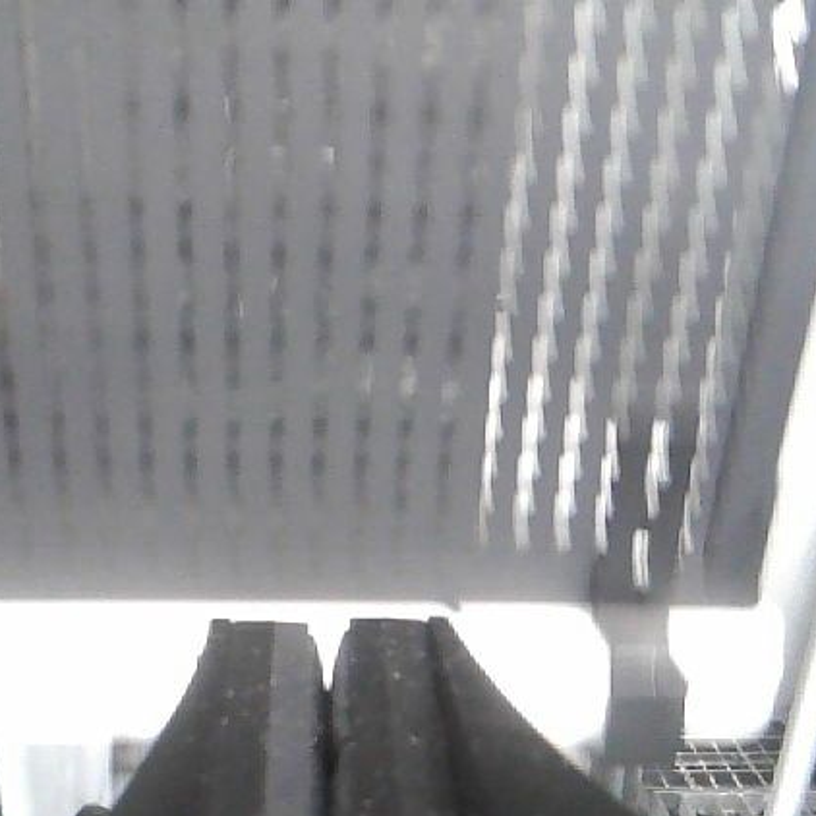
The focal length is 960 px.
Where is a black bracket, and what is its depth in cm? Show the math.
Location: (635, 571)
Opposite edges: (634, 765), (647, 421)
Size in the image = √((647 - 634)² + (765 - 421)²) = 344 px
Actual size ≈ 13.2 cm
Distance from the camera = focal length × actual size / size in the image = 960 × 13.2 / 344 = 36.8 cm
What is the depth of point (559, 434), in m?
0.359
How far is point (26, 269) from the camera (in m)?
0.329
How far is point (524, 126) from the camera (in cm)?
31.8
